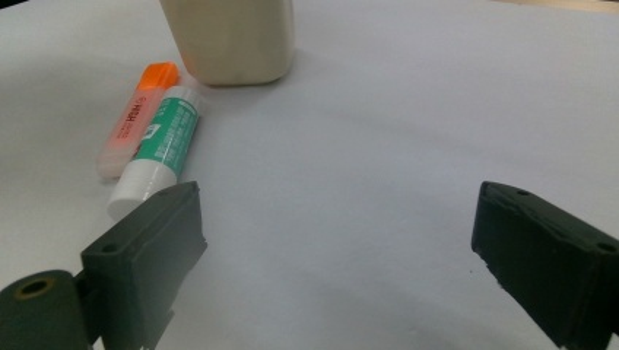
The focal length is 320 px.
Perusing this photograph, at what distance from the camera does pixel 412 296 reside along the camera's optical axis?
5.01 inches

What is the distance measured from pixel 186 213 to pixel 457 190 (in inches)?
5.30

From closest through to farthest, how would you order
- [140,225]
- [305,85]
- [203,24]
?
[140,225] → [203,24] → [305,85]

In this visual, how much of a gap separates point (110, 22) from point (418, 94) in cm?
36.3

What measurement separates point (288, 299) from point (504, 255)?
0.269 ft

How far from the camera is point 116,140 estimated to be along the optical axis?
0.618 ft

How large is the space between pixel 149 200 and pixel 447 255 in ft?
0.39

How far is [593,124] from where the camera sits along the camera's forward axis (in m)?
0.19

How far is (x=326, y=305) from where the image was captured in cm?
12.7

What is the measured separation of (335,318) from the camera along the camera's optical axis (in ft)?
0.41

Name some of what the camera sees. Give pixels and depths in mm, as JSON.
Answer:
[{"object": "smooth white cap", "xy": [135, 191], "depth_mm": 146}]

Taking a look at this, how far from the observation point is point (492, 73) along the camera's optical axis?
23.4cm

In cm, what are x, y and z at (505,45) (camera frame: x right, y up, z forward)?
(16.3, 10.6, 26.0)

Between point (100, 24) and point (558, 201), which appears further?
point (100, 24)

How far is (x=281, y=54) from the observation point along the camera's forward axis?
0.742 ft

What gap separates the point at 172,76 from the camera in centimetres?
25.1

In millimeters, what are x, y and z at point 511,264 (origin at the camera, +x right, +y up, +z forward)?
(52, -23, 80)

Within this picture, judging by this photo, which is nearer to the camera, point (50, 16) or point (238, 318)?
point (238, 318)
